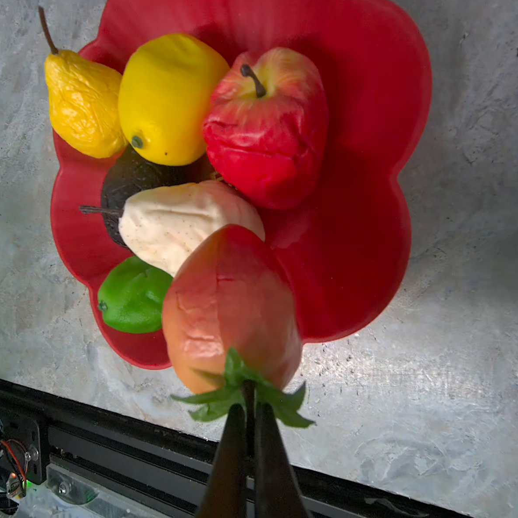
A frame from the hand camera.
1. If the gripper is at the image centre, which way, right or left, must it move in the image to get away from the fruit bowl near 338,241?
Left.
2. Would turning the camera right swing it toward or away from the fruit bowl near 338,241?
Toward.
